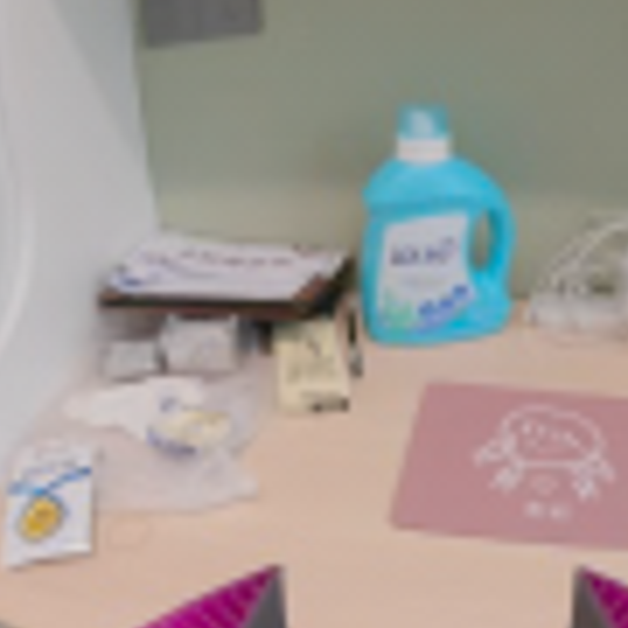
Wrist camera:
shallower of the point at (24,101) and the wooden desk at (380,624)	The wooden desk at (380,624).
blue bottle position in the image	(436,233)
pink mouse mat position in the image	(533,457)
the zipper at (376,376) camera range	Not visible.
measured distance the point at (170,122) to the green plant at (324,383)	Green plant not visible.
